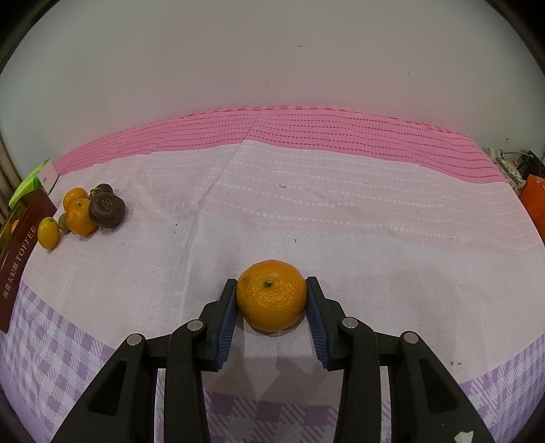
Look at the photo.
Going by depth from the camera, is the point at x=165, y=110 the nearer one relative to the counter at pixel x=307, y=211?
no
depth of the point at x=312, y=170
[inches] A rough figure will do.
8 inches
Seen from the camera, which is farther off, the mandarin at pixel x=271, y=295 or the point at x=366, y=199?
the point at x=366, y=199
